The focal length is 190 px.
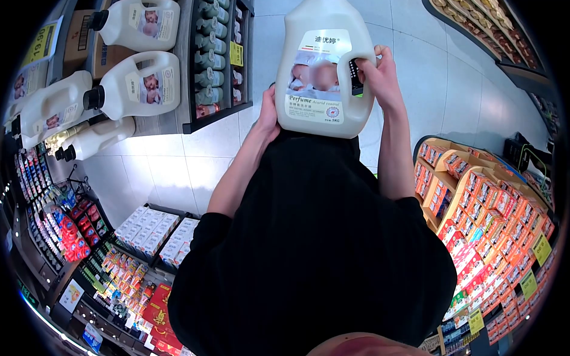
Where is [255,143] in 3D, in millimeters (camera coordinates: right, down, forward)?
(-66, -79, 412)

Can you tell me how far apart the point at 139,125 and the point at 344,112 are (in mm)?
811

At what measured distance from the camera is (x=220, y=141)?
4.991 ft

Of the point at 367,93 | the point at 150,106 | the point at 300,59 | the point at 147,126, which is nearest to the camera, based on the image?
the point at 300,59

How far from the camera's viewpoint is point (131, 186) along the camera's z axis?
2099 millimetres

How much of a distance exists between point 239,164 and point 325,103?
23.1cm

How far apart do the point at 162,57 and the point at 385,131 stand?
67.2cm

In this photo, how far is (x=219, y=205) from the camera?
393mm

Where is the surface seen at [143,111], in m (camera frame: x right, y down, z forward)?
(-0.392, -0.184, 0.381)

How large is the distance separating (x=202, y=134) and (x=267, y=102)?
4.442 ft

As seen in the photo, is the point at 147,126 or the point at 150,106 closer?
the point at 150,106

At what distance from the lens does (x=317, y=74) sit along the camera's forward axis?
0.291m

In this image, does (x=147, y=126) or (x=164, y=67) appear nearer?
(x=164, y=67)

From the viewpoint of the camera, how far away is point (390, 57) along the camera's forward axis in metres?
0.258

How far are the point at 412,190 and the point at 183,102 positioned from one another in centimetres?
74.2

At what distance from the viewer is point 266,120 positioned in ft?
1.298

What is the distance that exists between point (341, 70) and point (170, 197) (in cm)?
226.3

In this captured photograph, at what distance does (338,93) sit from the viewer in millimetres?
318

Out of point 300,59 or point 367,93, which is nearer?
point 300,59

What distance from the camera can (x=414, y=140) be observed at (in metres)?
1.317

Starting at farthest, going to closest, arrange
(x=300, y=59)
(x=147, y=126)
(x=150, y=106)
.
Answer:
(x=147, y=126)
(x=150, y=106)
(x=300, y=59)

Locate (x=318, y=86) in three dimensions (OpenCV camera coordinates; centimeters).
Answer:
(6.2, -16.9, 31.1)

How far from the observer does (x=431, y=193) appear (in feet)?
3.708
